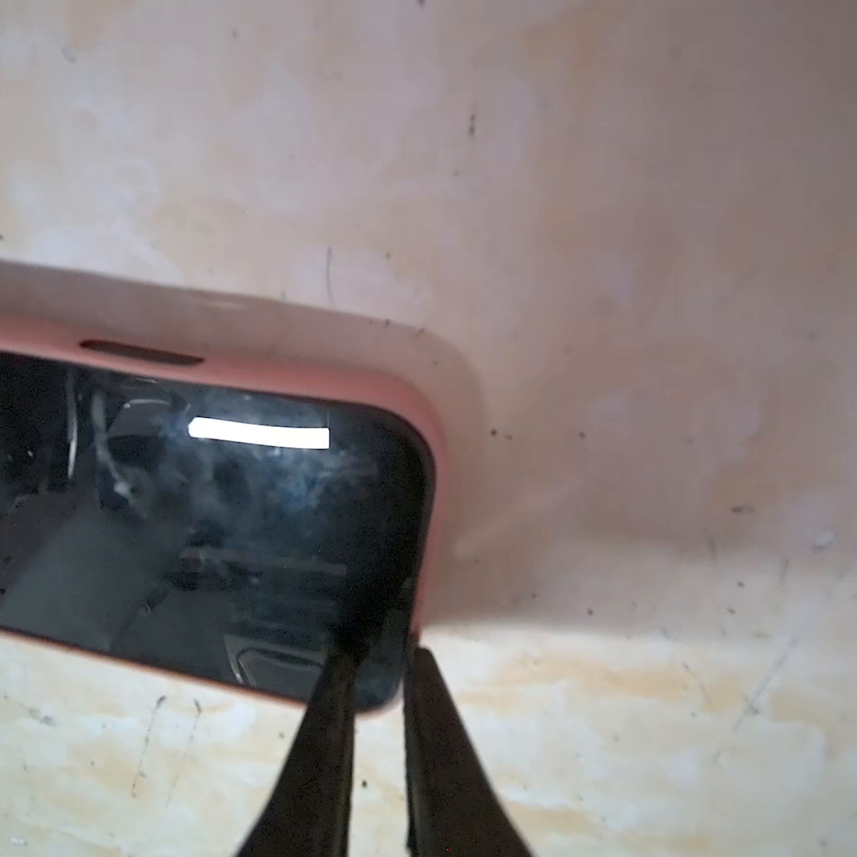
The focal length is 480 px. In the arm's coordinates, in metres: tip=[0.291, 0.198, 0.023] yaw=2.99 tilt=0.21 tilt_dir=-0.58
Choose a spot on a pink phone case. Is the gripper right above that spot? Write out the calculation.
Pink phone case: pixel (253, 375)
Spot straight below the gripper: (377, 671)
Offset right in the picture ≈ -0.021 m
Offset up in the picture ≈ 0.058 m
Picture right, in the arm's axes = (cos(yaw), sin(yaw)) = (cos(2.99), sin(2.99)) = (-0.989, 0.151)
Picture up, in the arm's axes = (-sin(yaw), cos(yaw)) = (-0.151, -0.989)
Move = offset right × picture right + offset up × picture up = -0.021 × (-0.989, 0.151) + 0.058 × (-0.151, -0.989) = (0.012, -0.061) m
New position = tip + move = (0.291, 0.198) + (0.012, -0.061) = (0.303, 0.137) m
Distance to move = √(0.012² + (-0.061)²) = 0.062 m
Lined up (within 0.02 m)? 0.062 ≥ 0.02, so no
